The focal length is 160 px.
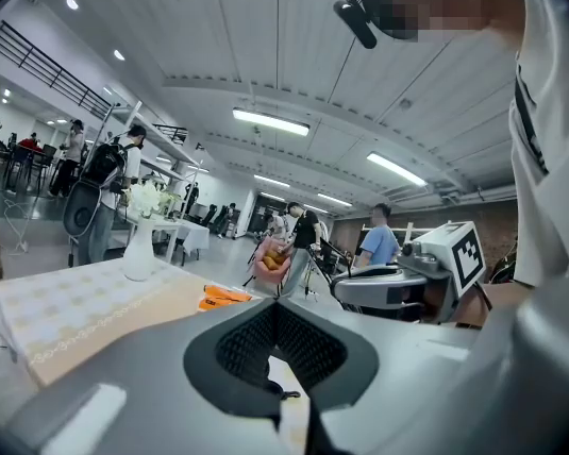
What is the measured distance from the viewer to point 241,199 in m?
4.600

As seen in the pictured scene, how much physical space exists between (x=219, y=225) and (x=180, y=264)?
2157mm

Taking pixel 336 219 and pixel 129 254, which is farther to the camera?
pixel 336 219

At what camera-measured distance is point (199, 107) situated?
8.293ft

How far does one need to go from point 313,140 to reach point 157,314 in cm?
339.3

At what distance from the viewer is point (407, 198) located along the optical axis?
3.396m

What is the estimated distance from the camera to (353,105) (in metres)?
1.770

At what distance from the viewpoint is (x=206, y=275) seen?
2.411 meters

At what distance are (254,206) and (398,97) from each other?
4267 millimetres

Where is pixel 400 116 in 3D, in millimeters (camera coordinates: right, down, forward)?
(1571, -1467, 1626)

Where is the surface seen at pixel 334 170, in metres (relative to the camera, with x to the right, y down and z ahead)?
(1.288, -1.452, 3.899)

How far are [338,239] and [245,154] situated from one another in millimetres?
3983

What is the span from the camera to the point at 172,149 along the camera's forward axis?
2.266 metres

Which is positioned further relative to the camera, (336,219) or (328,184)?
(336,219)

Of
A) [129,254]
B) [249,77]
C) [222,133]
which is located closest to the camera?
[129,254]

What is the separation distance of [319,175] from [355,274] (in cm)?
460.6

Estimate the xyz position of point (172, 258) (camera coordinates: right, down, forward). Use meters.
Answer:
(-1.944, 0.566, 2.443)

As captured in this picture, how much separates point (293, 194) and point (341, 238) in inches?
85.28

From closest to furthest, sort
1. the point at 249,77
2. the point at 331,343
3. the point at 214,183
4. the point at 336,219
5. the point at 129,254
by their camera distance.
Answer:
the point at 331,343 < the point at 129,254 < the point at 249,77 < the point at 214,183 < the point at 336,219

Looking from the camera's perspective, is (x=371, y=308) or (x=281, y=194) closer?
(x=371, y=308)

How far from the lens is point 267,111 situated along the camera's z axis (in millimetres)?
2332

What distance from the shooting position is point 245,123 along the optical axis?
2898mm

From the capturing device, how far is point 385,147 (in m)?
2.347
